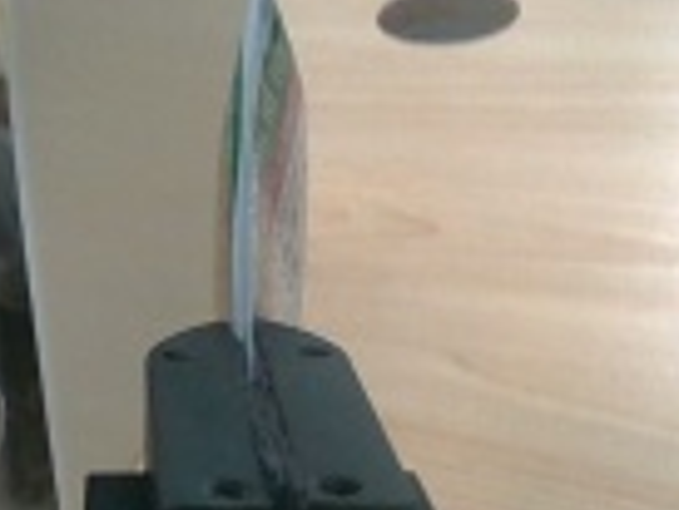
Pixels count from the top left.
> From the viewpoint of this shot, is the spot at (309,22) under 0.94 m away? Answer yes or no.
yes
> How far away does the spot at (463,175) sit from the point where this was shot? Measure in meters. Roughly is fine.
about 0.33 m
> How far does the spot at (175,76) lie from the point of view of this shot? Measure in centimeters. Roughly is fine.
about 20 cm
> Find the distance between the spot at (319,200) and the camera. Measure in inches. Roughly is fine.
about 13 in
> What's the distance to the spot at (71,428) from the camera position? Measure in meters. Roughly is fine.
about 0.21 m
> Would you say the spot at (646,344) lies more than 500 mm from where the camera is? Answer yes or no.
no
